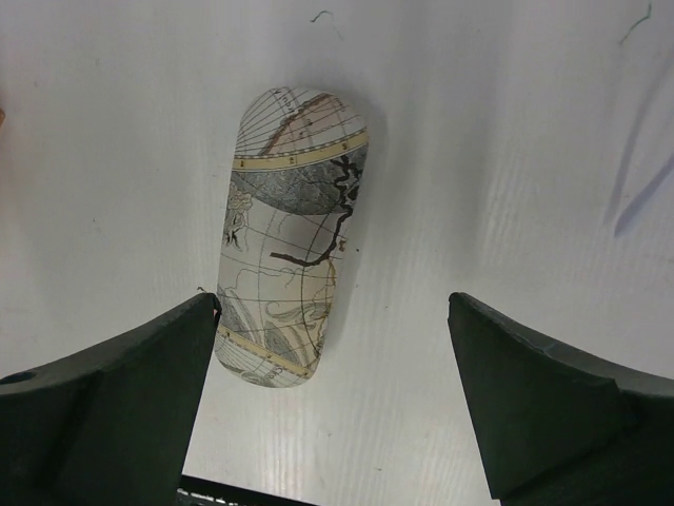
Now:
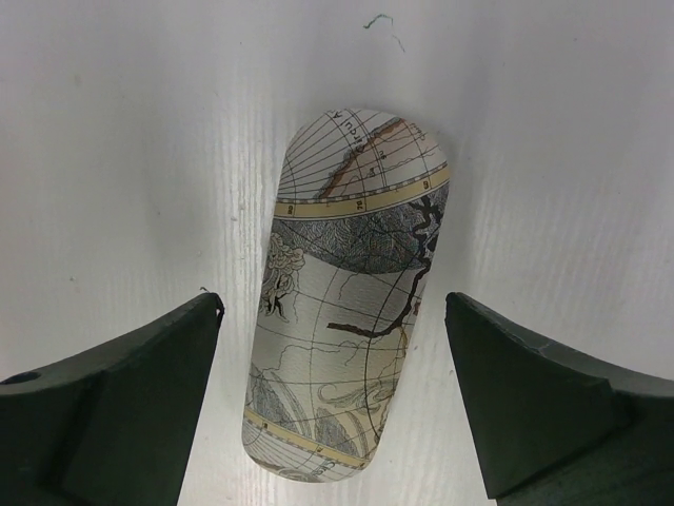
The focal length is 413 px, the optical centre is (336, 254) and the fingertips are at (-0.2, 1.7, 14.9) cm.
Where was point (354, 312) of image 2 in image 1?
[290, 245]
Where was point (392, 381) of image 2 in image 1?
[324, 304]
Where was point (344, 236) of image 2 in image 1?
[281, 184]
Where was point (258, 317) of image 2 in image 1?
[222, 247]
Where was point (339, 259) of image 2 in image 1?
[277, 202]
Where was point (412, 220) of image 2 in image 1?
[333, 174]
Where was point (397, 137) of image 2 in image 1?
[322, 109]
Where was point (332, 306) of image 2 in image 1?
[273, 239]
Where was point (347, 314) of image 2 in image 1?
[284, 246]
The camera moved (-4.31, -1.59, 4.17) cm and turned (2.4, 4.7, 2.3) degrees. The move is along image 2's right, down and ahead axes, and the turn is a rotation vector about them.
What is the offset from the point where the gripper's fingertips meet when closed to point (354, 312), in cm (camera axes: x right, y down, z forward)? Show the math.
Same point in image 1: (290, 245)
Lens distortion: small
Corrected for the turn = (290, 245) rotated by (-2.4, -4.7, -2.3) degrees = (255, 265)
Parallax in x = 255 - 354 = -99 px
Pixels from centre = 255 - 336 = -81 px
Depth = (focal length * move right - pixels from centre * move ahead) / parallax = (413 * (-4.31) - (-81) * 4.17) / (-99) = (-1780.03 - (-337.77)) / (-99) = -1442.26 / (-99) = 14.6 cm
Right of the camera = (x - centre x) * depth / focal length = (354 - 336) * 14.6 / 413 = 0.6 cm
Down from the camera = (y - centre y) * depth / focal length = (312 - 254) * 14.6 / 413 = 2.1 cm
From the fingertips = (right, down, depth) - fingertips = (0.6, 2.1, 14.6) - (-0.2, 1.7, 14.9) = (0.8, 0.4, -0.3) cm
Between the fingers? yes
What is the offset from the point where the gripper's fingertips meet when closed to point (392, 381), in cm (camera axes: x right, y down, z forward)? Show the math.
Same point in image 1: (324, 304)
Lens distortion: small
Corrected for the turn = (324, 304) rotated by (-2.4, -4.7, -2.3) degrees = (292, 323)
Parallax in x = 292 - 392 = -100 px
Pixels from centre = 292 - 336 = -44 px
Depth = (focal length * move right - pixels from centre * move ahead) / parallax = (413 * (-4.31) - (-44) * 4.17) / (-100) = (-1780.03 - (-183.48)) / (-100) = -1596.55 / (-100) = 16.0 cm
Right of the camera = (x - centre x) * depth / focal length = (392 - 336) * 16.0 / 413 = 2.2 cm
Down from the camera = (y - centre y) * depth / focal length = (381 - 254) * 16.0 / 413 = 4.9 cm
From the fingertips = (right, down, depth) - fingertips = (2.2, 4.9, 16.0) - (-0.2, 1.7, 14.9) = (2.4, 3.2, 1.1) cm
Between the fingers? no
